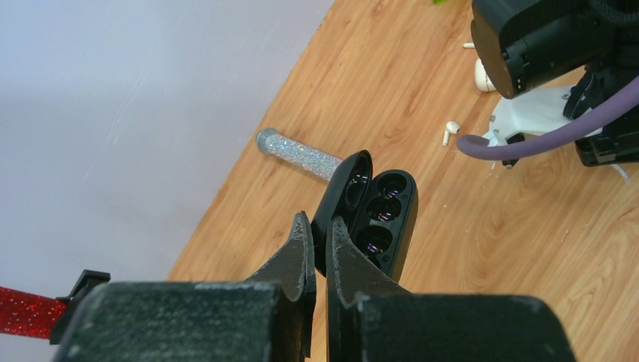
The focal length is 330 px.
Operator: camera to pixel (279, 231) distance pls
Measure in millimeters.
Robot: 549 millimeters
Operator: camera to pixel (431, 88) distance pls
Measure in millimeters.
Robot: 465 millimeters
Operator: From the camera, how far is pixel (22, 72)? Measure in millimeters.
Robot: 463 millimeters
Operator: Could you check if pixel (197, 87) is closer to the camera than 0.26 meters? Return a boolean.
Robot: false
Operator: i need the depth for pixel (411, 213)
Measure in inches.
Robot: 5.8 inches
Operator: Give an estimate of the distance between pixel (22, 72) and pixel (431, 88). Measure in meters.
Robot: 0.587 meters
